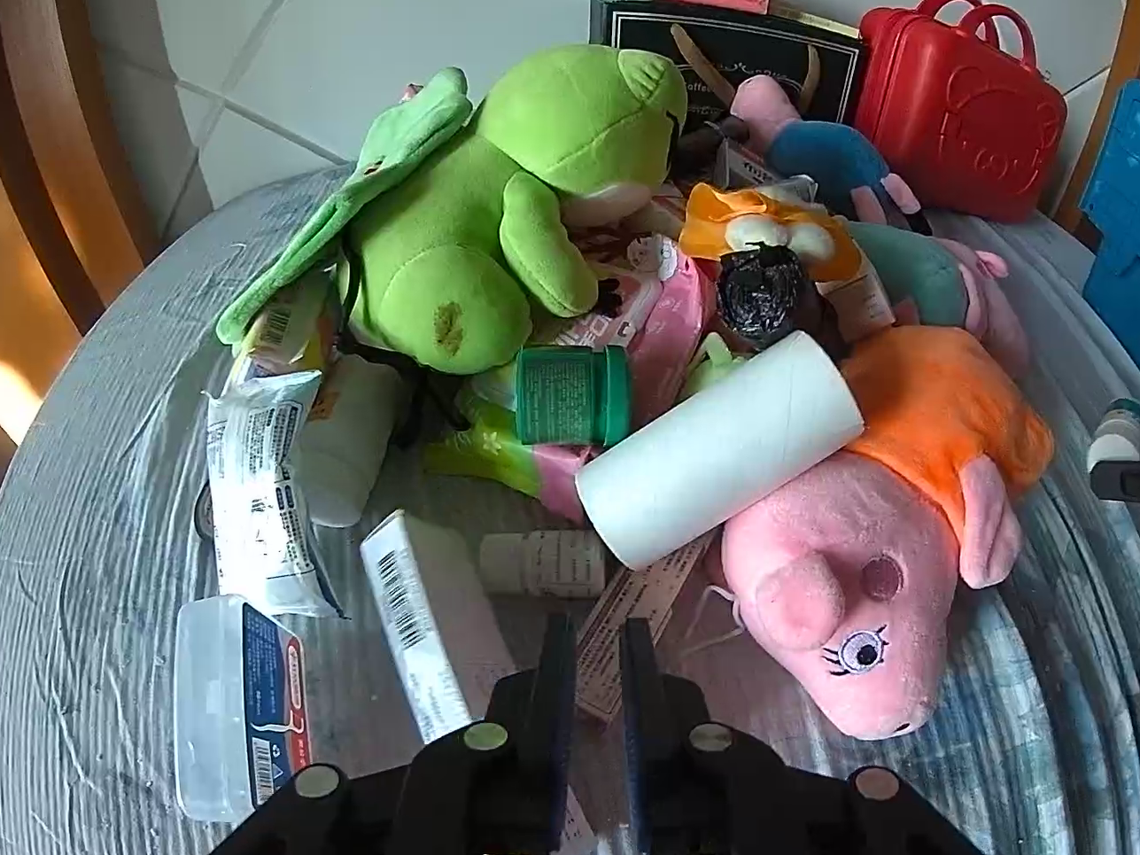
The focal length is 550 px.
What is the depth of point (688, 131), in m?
0.33
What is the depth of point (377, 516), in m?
0.25
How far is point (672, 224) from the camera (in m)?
0.27
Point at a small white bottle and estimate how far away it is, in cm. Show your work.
Location: (546, 563)
Edges: (542, 531), (542, 595)
Size in the image = 595 − 531 = 64 px
Real size ≈ 2.6 cm
Depth = focal length × real size ÷ size in the image = 550 × 2.6 ÷ 64 = 22.3 cm
